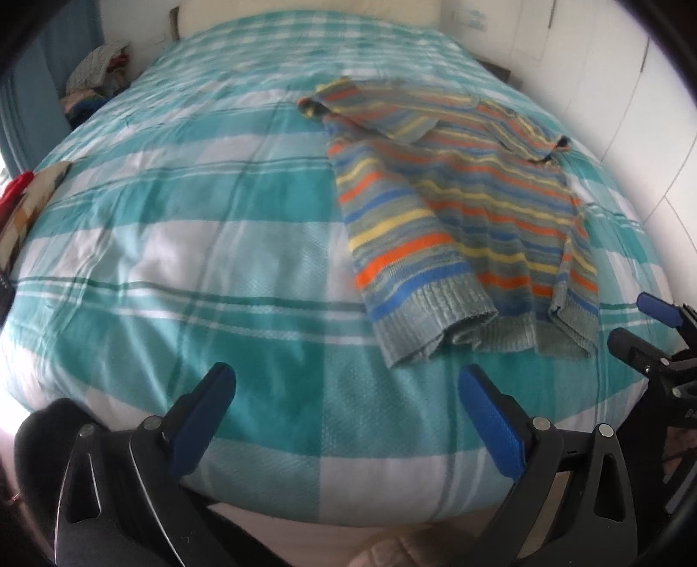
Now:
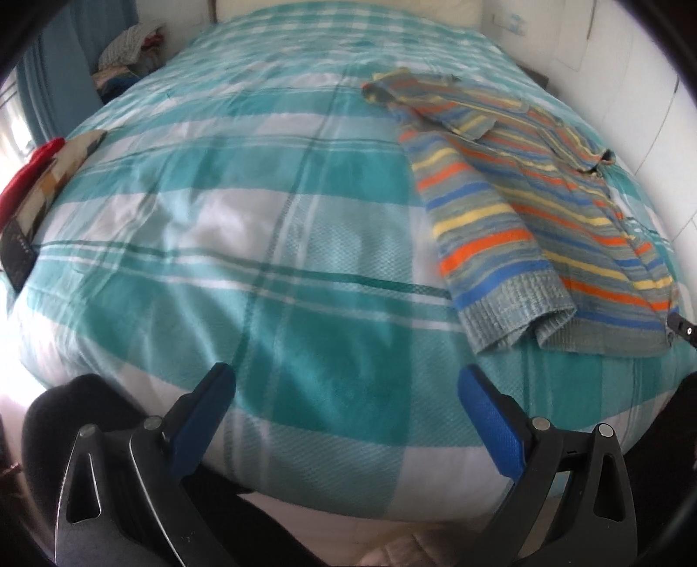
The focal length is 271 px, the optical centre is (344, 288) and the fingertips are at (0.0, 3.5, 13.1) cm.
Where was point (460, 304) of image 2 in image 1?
[374, 317]
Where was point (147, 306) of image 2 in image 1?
[104, 336]
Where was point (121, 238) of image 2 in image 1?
[83, 274]
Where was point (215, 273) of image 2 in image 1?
[156, 304]
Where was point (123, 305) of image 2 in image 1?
[86, 336]
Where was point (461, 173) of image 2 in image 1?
[377, 183]
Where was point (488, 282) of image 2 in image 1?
[400, 293]
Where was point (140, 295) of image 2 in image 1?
[99, 327]
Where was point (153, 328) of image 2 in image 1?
[108, 356]
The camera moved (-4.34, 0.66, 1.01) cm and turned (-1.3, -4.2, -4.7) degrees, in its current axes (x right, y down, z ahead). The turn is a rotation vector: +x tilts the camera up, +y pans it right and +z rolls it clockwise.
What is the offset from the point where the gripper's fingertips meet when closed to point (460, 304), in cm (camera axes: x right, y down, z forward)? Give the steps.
Match in image 1: (374, 317)
Lens distortion: too large to triangulate
Depth by eye: about 16.1 cm
Right of the camera: about 7.4 cm
Down from the camera: about 1.0 cm
From the fingertips = (right, down, depth) - fingertips = (7.4, 1.0, 16.1) - (0.0, 3.5, 13.1) = (7.4, -2.5, 3.0) cm
Between the fingers? no
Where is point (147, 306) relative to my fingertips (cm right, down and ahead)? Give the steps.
Match in image 1: (104, 336)
Lens distortion: too large to triangulate
Depth by eye: about 15.2 cm
Right of the camera: about -13.7 cm
Down from the camera: about 1.3 cm
From the fingertips = (right, down, depth) - fingertips = (-13.7, 1.3, 15.2) - (0.0, 3.5, 13.1) = (-13.7, -2.2, 2.1) cm
Between the fingers? no
